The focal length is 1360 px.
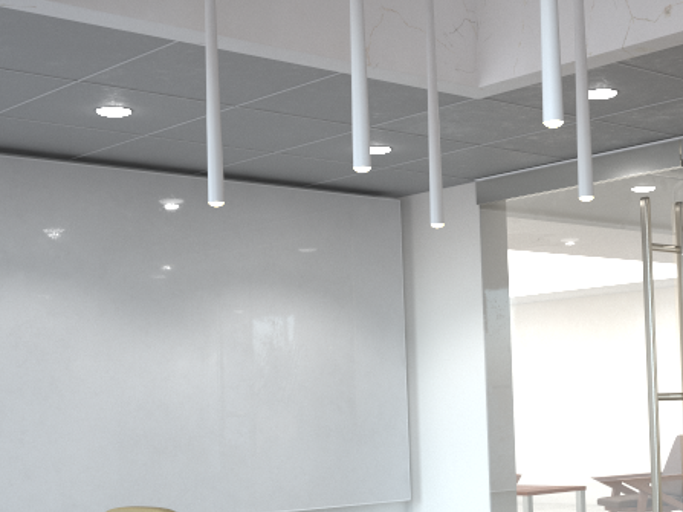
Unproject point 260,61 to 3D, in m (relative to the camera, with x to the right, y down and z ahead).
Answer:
(-0.40, -0.98, 7.12)

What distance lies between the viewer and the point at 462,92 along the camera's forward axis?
777 cm

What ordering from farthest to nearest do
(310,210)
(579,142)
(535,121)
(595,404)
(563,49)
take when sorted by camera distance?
(310,210), (595,404), (535,121), (563,49), (579,142)

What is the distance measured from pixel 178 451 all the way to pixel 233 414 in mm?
533

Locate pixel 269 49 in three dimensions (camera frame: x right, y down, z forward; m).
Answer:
(-0.34, -1.01, 6.84)

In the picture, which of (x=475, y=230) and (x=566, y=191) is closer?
(x=566, y=191)

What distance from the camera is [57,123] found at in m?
8.47

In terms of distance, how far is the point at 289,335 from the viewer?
10.4 m

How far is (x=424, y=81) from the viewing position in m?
7.52

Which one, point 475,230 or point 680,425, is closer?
point 680,425

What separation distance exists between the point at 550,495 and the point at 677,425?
51.4 inches

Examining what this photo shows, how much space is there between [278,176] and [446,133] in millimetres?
1866

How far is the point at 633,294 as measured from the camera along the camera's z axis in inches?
371

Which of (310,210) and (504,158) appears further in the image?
(310,210)

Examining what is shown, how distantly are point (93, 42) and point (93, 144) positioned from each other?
2444mm

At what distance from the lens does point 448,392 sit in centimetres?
1089

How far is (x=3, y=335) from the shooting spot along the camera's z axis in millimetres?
8957

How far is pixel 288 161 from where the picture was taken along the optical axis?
32.2 ft

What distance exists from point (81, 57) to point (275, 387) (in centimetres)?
387

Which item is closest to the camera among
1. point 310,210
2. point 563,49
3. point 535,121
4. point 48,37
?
point 48,37

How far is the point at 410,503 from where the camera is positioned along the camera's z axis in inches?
440

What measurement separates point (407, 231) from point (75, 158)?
9.89 feet

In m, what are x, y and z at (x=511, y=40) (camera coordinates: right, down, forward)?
(0.93, -1.18, 7.48)
